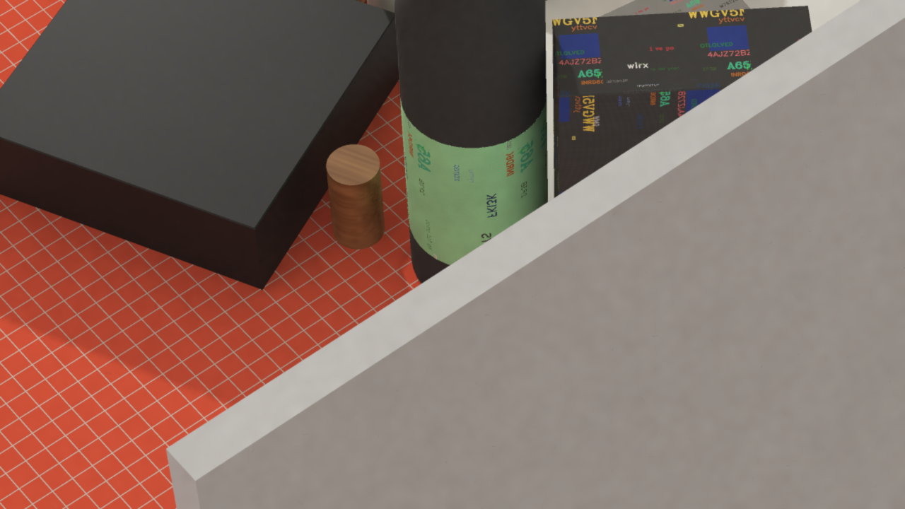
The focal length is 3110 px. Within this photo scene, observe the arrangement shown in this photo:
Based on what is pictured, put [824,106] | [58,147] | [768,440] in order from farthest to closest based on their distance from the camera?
1. [58,147]
2. [768,440]
3. [824,106]

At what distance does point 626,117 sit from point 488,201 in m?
0.118

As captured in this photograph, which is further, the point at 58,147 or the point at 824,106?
the point at 58,147

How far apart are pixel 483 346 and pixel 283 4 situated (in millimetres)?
784

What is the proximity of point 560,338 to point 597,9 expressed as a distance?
807mm

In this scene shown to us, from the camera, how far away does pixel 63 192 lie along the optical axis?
6.543 ft

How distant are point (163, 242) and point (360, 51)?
0.179 metres

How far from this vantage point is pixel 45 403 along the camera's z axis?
6.315 feet

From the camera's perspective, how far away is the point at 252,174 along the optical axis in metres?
1.954

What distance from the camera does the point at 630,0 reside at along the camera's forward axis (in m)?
2.120

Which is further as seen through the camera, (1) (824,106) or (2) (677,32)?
(2) (677,32)

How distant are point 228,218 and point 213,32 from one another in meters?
0.158

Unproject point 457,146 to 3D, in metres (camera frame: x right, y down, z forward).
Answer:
(0.003, -0.064, 1.840)

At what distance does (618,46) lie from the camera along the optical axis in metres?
1.811

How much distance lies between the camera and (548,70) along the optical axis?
6.833ft

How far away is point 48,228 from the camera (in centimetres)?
201.3

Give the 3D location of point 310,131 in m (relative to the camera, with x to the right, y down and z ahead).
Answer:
(-0.091, -0.078, 1.975)

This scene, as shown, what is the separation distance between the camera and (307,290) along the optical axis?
1.974m

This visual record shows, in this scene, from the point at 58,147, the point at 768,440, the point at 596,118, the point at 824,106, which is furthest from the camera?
the point at 58,147

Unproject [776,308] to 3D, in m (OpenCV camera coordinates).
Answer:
(0.152, 0.025, 1.455)

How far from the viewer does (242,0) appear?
2049mm

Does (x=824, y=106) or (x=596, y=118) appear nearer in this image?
(x=824, y=106)

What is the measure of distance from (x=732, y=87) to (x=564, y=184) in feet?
1.694
